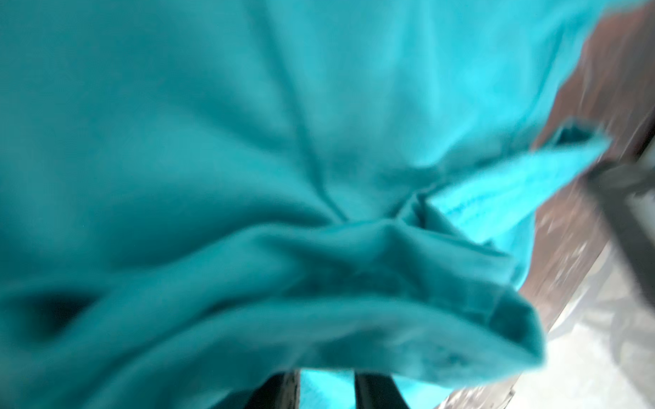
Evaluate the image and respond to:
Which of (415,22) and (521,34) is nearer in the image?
(415,22)

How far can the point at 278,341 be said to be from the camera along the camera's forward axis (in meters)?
0.075

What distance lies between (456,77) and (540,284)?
13.33 inches

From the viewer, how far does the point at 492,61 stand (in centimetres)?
8.2

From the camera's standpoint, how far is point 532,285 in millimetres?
277

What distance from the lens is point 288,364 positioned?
7.5 cm

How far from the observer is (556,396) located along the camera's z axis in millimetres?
532

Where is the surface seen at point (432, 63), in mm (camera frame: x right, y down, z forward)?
(31, -39, 70)

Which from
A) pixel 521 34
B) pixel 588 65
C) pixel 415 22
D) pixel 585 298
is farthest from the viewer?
pixel 585 298

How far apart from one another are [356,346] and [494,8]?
110 mm

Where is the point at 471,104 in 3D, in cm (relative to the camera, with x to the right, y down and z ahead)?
(5.0, -3.3, 8.3)

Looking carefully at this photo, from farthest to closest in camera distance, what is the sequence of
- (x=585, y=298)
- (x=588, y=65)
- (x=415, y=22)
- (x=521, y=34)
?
(x=585, y=298)
(x=588, y=65)
(x=521, y=34)
(x=415, y=22)

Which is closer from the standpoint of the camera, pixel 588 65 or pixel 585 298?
pixel 588 65

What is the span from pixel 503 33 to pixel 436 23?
32 mm

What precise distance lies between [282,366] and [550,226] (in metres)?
0.268

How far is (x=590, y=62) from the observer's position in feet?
0.449

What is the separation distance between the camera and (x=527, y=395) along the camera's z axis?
1.868ft

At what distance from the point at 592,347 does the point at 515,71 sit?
2.294ft

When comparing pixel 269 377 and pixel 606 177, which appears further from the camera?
pixel 606 177

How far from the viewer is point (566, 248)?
0.297 m

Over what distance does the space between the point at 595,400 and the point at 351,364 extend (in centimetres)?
74.6

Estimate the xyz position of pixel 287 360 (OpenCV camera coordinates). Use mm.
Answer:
(-13, 46, 75)

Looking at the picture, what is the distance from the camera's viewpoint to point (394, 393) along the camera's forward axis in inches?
2.43
